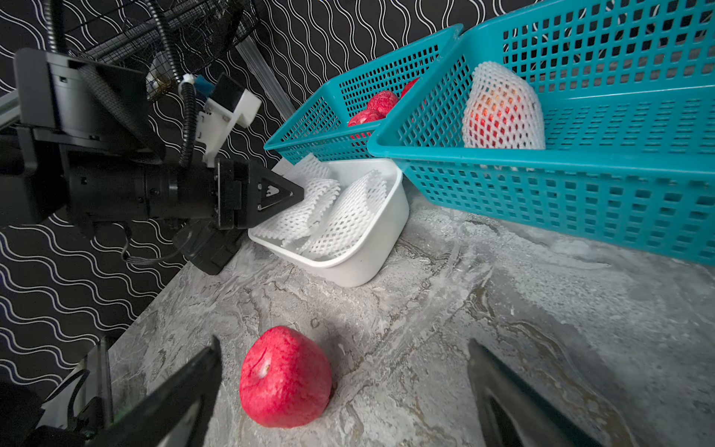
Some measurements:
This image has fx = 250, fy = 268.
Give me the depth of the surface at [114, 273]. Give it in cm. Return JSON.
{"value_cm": 56.2}
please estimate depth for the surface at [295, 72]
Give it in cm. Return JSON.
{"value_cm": 71.7}
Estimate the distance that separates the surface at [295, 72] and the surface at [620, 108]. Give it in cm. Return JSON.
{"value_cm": 68.8}
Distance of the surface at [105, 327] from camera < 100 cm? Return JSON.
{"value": true}
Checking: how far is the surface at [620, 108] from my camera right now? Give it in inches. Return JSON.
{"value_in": 10.8}
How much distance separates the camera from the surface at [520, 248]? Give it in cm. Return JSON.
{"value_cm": 23.5}
